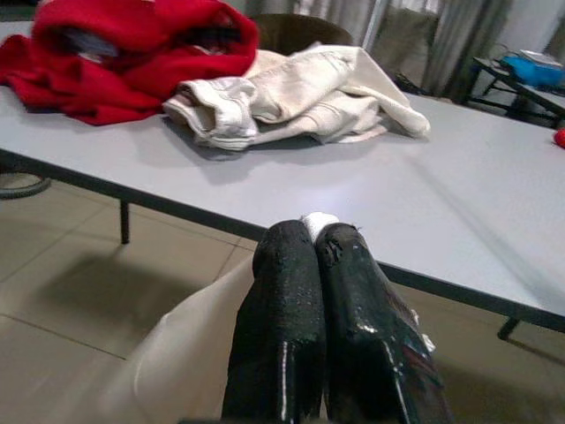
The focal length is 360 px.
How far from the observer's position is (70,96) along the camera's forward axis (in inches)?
14.47

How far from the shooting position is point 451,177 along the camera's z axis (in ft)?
1.488

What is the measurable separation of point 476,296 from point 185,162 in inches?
10.87

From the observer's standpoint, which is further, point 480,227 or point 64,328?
point 64,328

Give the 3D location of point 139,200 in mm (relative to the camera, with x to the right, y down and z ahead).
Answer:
(-121, -9, 300)

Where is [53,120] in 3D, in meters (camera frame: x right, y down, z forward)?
(-0.238, -0.094, 0.368)

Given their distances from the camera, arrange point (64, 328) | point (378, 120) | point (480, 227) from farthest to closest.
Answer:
point (64, 328), point (378, 120), point (480, 227)

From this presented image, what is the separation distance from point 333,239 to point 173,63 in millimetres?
388

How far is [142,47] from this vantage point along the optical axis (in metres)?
0.392

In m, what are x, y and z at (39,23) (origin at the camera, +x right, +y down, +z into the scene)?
(-0.240, -0.184, 0.351)

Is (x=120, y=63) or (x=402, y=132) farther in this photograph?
(x=402, y=132)

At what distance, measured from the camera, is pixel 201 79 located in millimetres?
410

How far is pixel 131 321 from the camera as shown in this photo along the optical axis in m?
0.980

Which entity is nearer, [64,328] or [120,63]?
[120,63]

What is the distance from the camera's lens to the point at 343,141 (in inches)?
18.72

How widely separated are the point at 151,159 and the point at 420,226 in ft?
0.858

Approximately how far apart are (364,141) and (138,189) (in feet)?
1.036

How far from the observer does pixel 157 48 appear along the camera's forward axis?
16.00 inches

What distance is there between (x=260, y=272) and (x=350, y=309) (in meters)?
0.021

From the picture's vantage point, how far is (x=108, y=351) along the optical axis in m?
0.901

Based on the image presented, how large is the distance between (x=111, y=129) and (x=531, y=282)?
1.372 feet

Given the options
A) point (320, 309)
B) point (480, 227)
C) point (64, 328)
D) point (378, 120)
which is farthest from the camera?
point (64, 328)

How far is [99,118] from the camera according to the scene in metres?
0.371
